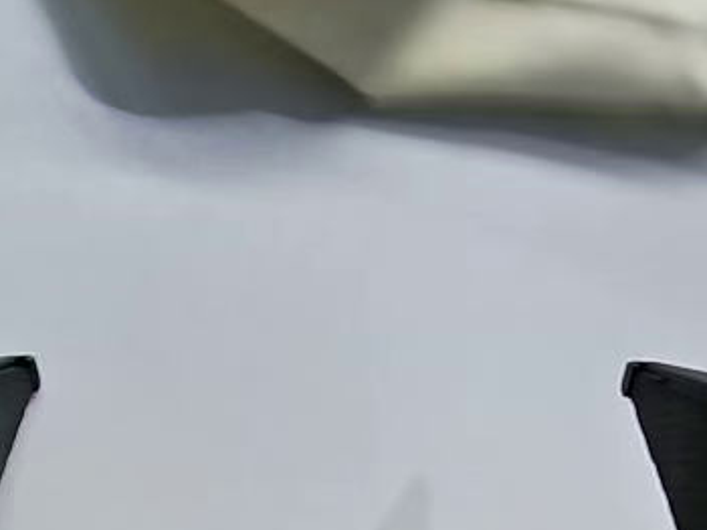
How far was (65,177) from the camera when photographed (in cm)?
11.6

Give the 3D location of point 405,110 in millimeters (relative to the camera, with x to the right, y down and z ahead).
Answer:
(11, -34, 141)

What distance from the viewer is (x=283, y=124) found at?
5.01 inches

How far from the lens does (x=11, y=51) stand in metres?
0.118

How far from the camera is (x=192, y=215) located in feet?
0.381

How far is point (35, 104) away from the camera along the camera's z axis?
0.118 m

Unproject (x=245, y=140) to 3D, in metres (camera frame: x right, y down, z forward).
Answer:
(-0.021, -0.024, 0.124)

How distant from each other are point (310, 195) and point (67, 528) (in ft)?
0.246

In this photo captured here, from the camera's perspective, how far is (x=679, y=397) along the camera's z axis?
3.36 inches

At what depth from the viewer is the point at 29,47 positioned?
11.9 centimetres

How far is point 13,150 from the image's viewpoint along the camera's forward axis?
11.5cm

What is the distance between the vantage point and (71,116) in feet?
0.395

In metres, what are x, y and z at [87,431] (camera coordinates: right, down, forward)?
(-0.043, 0.027, 0.097)
